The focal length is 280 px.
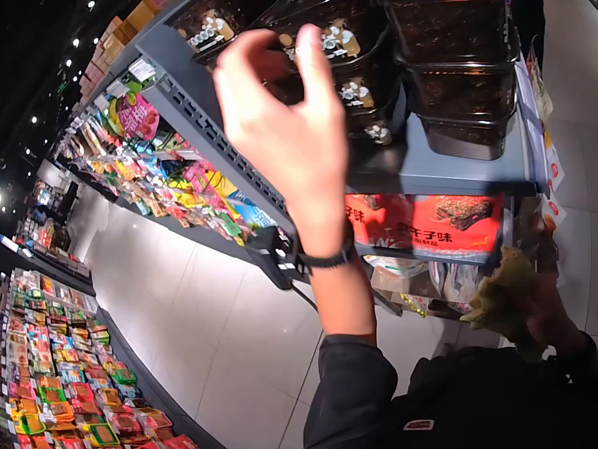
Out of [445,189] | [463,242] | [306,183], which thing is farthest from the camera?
[463,242]

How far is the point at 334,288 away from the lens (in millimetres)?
300

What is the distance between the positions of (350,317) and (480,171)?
0.758ft

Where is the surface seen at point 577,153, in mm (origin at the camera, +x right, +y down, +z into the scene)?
(2230, -546, 1369)

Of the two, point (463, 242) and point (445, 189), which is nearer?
point (445, 189)

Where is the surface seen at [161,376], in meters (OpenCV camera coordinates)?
(-1.403, 1.475, 2.210)

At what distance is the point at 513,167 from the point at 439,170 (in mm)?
89

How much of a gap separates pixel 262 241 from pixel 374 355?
20.4cm

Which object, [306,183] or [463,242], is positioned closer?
[306,183]

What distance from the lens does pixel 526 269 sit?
238 mm

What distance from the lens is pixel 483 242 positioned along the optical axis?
1.415 ft

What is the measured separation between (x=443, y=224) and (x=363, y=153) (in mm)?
206

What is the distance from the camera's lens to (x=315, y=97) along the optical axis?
170mm

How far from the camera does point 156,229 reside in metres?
3.49

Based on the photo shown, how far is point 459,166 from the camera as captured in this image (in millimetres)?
273

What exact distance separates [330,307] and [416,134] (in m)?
0.24

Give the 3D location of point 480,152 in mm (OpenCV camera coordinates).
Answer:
(201, -80, 259)

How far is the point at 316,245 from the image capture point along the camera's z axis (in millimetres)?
246

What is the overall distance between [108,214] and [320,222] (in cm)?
633.2

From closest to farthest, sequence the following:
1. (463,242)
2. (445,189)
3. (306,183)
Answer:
(306,183)
(445,189)
(463,242)

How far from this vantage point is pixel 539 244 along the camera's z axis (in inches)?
19.86

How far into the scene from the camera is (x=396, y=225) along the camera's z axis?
0.51 meters

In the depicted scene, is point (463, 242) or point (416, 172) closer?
point (416, 172)
